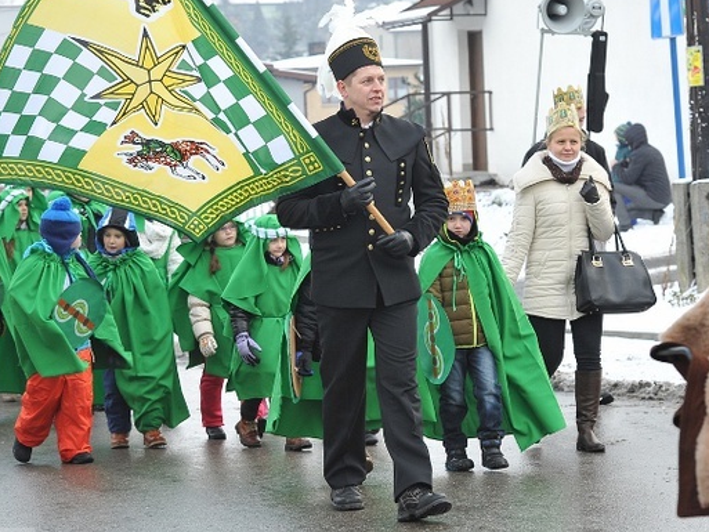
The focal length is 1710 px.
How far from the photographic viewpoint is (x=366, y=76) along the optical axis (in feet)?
24.7

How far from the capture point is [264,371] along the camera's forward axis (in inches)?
394

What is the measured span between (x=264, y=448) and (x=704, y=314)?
532 centimetres

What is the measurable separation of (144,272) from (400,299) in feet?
11.5

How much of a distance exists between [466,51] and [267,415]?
19.9 m

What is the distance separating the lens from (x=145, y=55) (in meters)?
7.21

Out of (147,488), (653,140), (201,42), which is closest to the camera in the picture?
(201,42)

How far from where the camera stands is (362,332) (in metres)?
7.61

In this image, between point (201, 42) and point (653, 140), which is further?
point (653, 140)

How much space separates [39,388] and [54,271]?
68cm

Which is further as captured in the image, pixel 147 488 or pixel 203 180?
pixel 147 488

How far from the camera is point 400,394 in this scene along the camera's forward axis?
24.4 ft

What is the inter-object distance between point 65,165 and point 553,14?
8.80 meters

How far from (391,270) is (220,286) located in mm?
3161

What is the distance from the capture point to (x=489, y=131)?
28446 mm

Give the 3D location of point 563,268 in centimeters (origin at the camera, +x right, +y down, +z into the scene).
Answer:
(112, 1, 920)

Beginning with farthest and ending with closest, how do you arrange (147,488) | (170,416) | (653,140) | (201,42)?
(653,140), (170,416), (147,488), (201,42)

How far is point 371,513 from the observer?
25.2ft

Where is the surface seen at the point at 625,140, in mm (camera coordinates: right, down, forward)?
(3332, -1548, 21097)

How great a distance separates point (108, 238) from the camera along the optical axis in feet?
34.8

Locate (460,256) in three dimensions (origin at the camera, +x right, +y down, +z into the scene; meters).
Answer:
(0.56, -0.05, 8.99)

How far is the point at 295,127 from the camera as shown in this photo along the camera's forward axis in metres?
7.18
